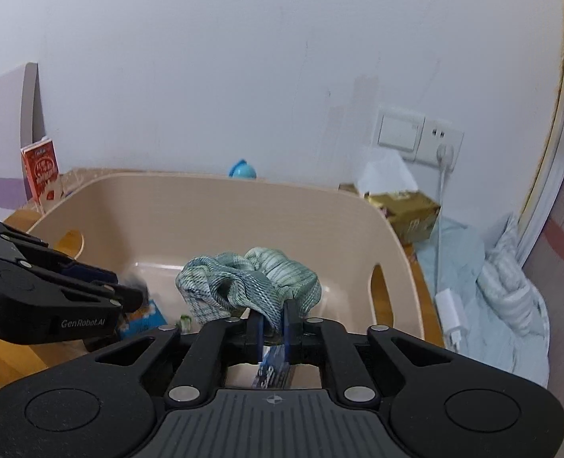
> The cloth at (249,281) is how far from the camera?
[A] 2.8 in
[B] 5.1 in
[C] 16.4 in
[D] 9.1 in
[B] 5.1 in
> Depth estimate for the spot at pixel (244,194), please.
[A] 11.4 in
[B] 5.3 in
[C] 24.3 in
[A] 11.4 in
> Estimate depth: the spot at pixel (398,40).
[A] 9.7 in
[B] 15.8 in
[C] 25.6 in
[B] 15.8 in
